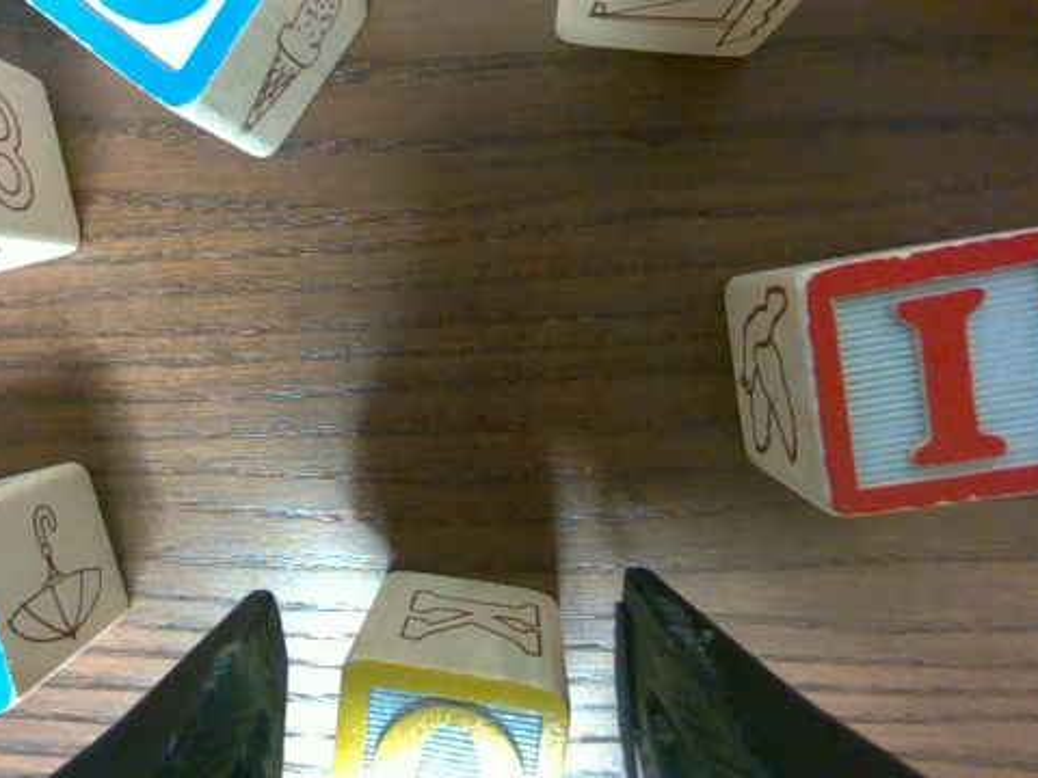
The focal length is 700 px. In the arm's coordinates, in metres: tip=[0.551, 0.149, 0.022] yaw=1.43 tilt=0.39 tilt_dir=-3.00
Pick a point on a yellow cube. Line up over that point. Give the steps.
Yellow cube: pixel (455, 681)
Going straight down, the gripper lands at: (430, 643)
Error right in the image: about 0.003 m
Error up in the image: about -0.003 m
Image right, in the arm's axes = (cos(yaw), sin(yaw)) = (cos(1.43), sin(1.43)) = (0.140, 0.990)
Image up, in the arm's axes = (-sin(yaw), cos(yaw)) = (-0.990, 0.140)
Move = error right * image right + error up * image up = 0.003 * (0.140, 0.990) + (-0.003) * (-0.990, 0.140) = (0.003, 0.003) m
Target = tip + move = (0.551, 0.149) + (0.003, 0.003) = (0.554, 0.152) m
Distance to move = sqrt(0.003^2 + 0.003^2) = 0.004 m
Already lined up (within 0.02 m)? 0.004 < 0.02, so yes
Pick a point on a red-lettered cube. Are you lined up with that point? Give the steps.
Red-lettered cube: pixel (917, 349)
Going straight down, the gripper lands at: (430, 643)
Error right in the image: about 0.056 m
Error up in the image: about 0.041 m
Image right, in the arm's axes = (cos(yaw), sin(yaw)) = (cos(1.43), sin(1.43)) = (0.140, 0.990)
Image up, in the arm's axes = (-sin(yaw), cos(yaw)) = (-0.990, 0.140)
Move = error right * image right + error up * image up = 0.056 * (0.140, 0.990) + 0.041 * (-0.990, 0.140) = (-0.033, 0.061) m
Target = tip + move = (0.551, 0.149) + (-0.033, 0.061) = (0.518, 0.210) m
Distance to move = sqrt((-0.033)^2 + 0.061^2) = 0.069 m
Lined up (within 0.02 m)? 0.069 >= 0.02, so no
